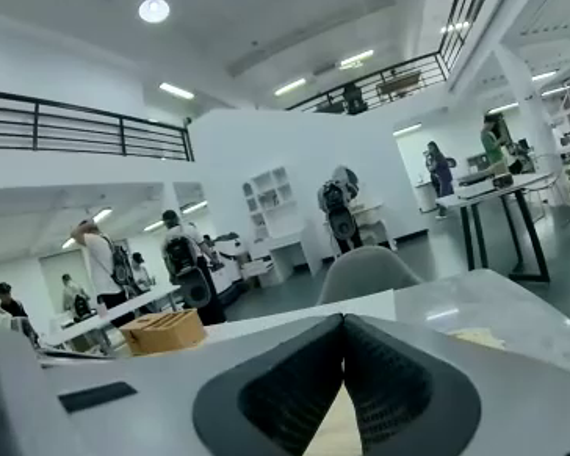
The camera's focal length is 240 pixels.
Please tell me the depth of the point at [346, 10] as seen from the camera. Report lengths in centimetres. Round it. Maybe 474cm.
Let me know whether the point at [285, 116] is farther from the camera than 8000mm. No
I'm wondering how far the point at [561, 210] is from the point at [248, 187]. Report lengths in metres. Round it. Looks like 4.85m.
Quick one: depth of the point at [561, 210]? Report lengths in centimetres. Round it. Maybe 160cm.
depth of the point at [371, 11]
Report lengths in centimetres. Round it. Approximately 476cm.
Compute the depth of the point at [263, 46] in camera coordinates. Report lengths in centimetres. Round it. I'd say 589cm.
